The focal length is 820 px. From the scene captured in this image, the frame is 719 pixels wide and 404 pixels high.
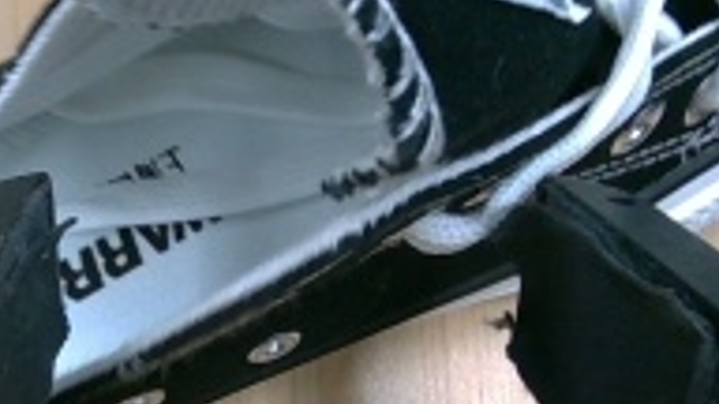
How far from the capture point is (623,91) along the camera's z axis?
5.25 inches

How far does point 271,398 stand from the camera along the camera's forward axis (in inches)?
6.16

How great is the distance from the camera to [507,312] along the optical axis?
16.8 cm

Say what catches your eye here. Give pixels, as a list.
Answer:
- sneaker (234,158)

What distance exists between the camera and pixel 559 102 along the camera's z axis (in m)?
0.130

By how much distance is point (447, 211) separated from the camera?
0.380 ft

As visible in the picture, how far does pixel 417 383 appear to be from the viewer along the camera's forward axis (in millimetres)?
162

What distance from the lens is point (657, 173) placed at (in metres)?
0.143
